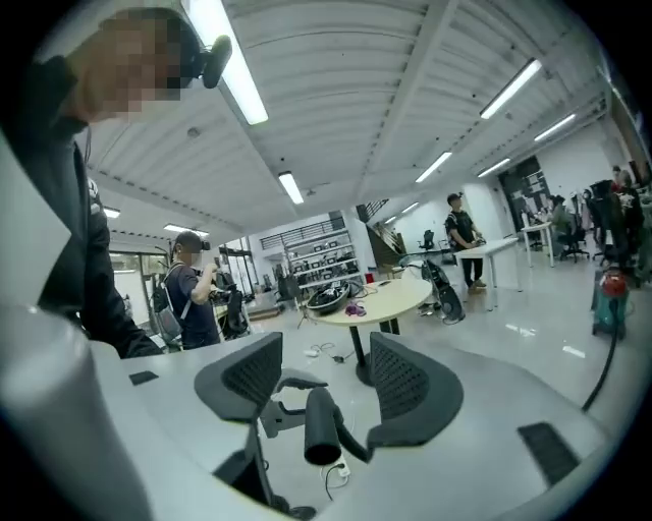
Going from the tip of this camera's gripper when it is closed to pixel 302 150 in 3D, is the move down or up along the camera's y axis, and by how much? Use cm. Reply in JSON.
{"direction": "up", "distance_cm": 177.2}

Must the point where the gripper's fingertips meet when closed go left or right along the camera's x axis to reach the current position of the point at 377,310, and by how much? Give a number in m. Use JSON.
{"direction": "right", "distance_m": 0.348}

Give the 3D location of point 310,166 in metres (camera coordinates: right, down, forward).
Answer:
(-0.243, -1.707, 2.617)

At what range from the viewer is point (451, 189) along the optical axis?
4114 millimetres

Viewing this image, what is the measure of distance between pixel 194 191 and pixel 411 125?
394.1 centimetres

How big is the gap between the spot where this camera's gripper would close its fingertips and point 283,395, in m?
1.71

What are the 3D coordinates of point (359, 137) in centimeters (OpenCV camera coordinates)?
(58.1, -195.6, 210.2)

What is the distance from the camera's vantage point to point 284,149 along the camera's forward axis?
2.02 metres

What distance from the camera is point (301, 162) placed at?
2.43 meters

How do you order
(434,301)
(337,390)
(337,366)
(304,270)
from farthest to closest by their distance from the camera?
(304,270) → (434,301) → (337,366) → (337,390)

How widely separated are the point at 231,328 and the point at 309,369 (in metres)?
1.50

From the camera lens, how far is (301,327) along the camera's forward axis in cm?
291.0

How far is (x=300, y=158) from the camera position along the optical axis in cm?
232.9

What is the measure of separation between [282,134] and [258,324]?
409.7cm

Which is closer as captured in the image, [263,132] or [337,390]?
[337,390]

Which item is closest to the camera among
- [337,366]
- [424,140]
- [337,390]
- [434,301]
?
[337,390]

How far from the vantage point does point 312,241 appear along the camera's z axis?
4421mm

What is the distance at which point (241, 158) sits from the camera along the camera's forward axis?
1932 millimetres

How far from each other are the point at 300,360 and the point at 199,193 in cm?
330.6

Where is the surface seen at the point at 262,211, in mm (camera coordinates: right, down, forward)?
(-1640, -1268, 3907)

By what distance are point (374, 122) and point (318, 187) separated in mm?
1929

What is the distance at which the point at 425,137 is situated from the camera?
2170 mm

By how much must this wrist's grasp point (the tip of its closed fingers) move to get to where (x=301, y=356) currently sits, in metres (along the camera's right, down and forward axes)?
(-0.291, 1.270, 1.749)

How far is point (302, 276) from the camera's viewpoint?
168.54 inches

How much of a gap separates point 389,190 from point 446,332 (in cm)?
438.4

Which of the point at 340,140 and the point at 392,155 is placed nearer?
the point at 340,140

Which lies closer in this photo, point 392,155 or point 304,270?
point 392,155
